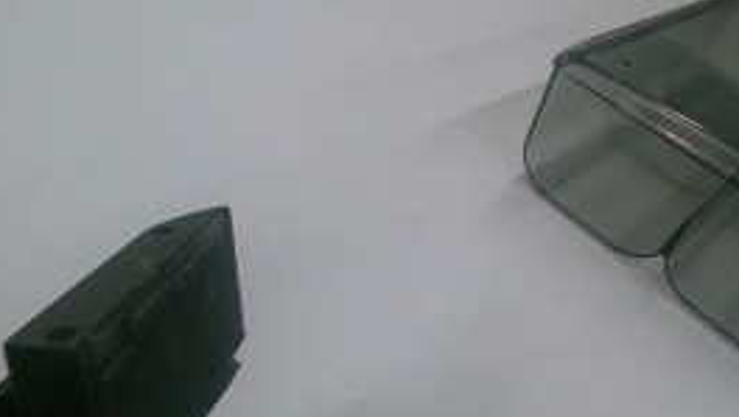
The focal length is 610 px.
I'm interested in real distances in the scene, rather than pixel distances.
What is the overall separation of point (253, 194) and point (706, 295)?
0.141m

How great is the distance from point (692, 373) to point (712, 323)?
0.025 metres

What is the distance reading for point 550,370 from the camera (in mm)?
156

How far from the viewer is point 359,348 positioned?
0.151 metres

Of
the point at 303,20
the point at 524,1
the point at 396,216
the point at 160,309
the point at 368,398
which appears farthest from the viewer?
the point at 524,1

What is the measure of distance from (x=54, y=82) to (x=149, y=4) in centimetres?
6.5

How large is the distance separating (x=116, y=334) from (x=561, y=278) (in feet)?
0.472

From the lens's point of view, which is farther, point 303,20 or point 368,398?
point 303,20

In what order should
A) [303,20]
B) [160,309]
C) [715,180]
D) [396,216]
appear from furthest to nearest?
[303,20] > [396,216] > [715,180] > [160,309]

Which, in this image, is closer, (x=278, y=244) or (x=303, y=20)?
(x=278, y=244)

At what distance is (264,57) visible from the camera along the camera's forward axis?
0.242 metres

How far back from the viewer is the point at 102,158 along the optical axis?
18.5 cm

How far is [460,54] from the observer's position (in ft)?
0.907

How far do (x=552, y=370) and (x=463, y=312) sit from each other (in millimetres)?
29

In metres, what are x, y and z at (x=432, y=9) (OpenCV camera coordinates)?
(0.032, -0.100, 0.305)

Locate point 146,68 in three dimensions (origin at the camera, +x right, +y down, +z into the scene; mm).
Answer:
(-76, -48, 221)

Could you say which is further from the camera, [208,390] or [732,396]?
[732,396]

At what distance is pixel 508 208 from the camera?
0.203 m

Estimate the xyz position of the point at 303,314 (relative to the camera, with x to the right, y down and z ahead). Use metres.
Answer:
(-0.016, 0.027, 0.156)

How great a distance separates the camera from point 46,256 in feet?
0.509

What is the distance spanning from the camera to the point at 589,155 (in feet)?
0.625

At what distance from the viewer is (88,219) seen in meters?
0.166

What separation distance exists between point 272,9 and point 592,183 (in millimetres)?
159
